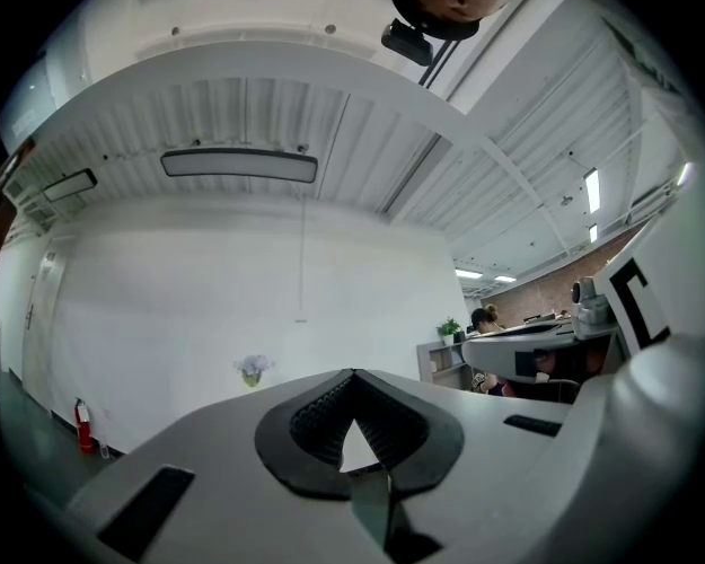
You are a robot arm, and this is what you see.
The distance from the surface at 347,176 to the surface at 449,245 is 2.20 m.
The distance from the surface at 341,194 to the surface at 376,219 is 0.49 m.
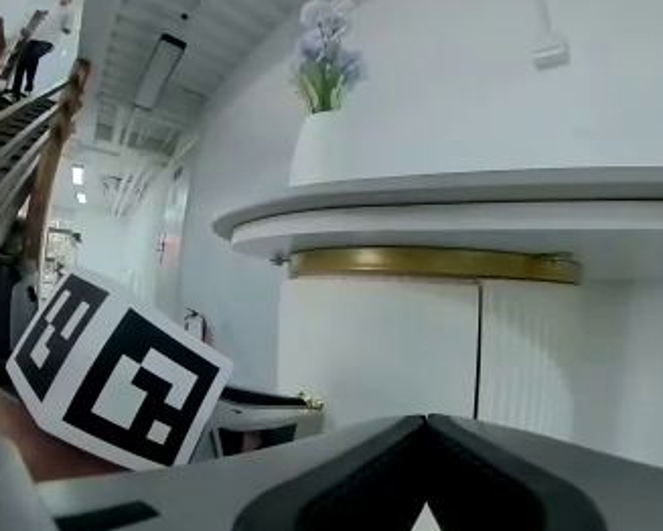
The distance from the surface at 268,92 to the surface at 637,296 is 2.03 m.
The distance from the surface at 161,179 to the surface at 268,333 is 3.63 m.
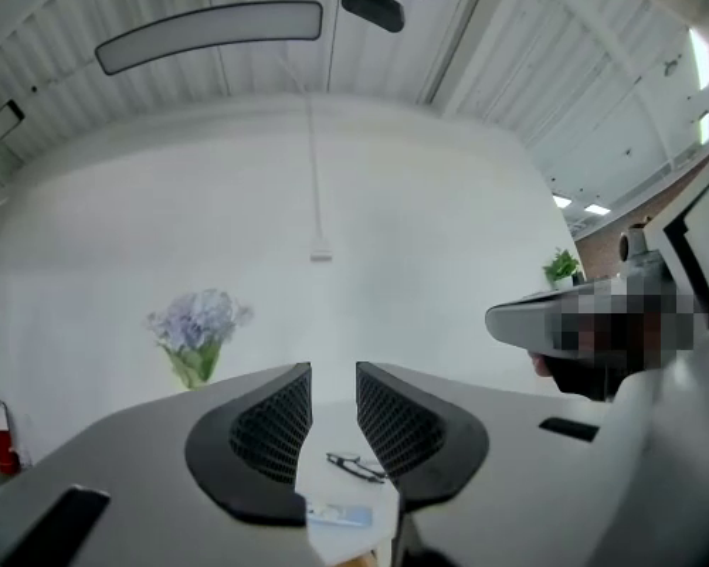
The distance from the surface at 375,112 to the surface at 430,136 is 0.37 m.
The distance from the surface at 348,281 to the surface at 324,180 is 0.48 m.
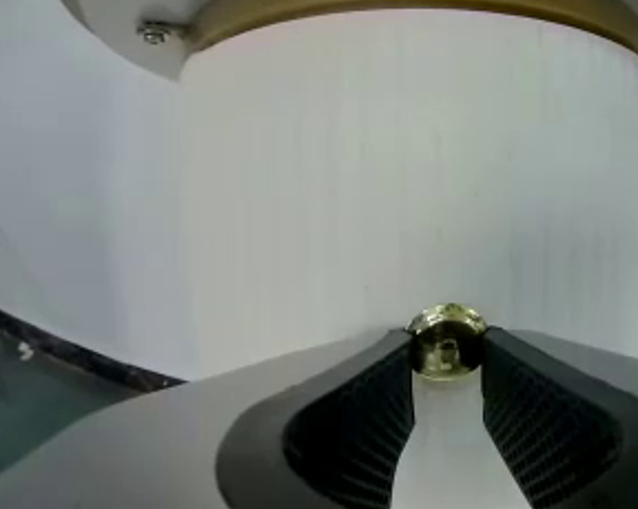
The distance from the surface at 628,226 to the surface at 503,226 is 0.07 m.
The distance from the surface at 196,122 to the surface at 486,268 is 0.15 m.
